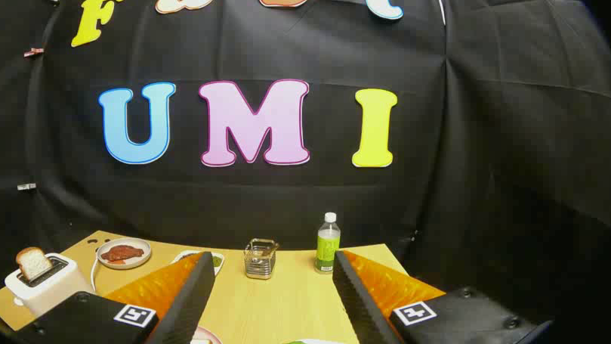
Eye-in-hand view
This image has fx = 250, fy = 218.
Does the pale wooden tabletop near (272, 320) fall at a range of less than 0.9m from the camera?
Yes

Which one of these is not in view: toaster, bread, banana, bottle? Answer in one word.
Banana

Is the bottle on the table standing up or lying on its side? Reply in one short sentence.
The bottle is standing upright.

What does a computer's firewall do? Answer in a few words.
Blocks unwanted network traffic

Tell me the distance from the viewpoint to the green-labelled bottle near (326, 243).
Approximately 0.626m

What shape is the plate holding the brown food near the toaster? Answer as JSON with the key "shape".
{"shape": "round"}

Tell me how far it is between the point at (279, 120) and the green-labelled bottle near (326, 243).
Approximately 0.448m

Measure how far the point at (199, 120) and the pale wooden tabletop near (272, 320) are from each other.
Approximately 0.696m

